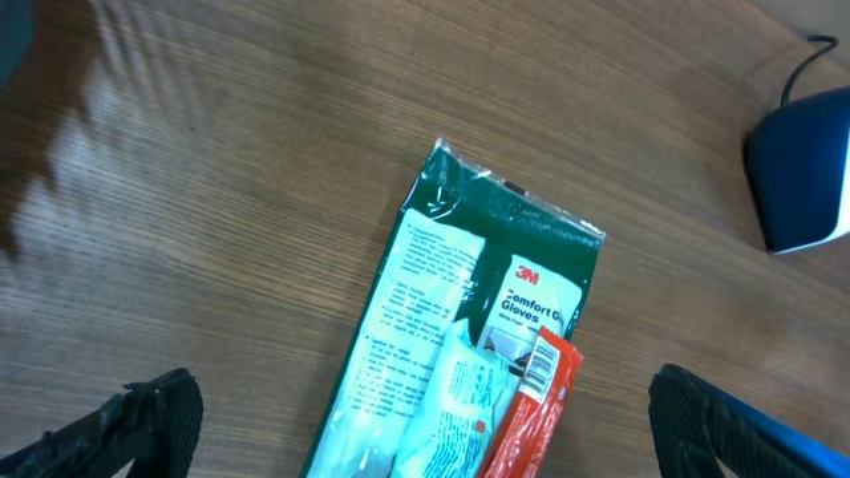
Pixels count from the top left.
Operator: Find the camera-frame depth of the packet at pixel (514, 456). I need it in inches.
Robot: 8.5 inches.
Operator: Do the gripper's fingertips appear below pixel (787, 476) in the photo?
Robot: No.
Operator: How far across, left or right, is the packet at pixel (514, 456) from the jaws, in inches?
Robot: Right by 1.8 inches.
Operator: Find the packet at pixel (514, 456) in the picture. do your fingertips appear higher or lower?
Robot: Higher.
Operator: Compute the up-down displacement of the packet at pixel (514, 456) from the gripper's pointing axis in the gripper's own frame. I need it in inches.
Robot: Down by 4.7 inches.
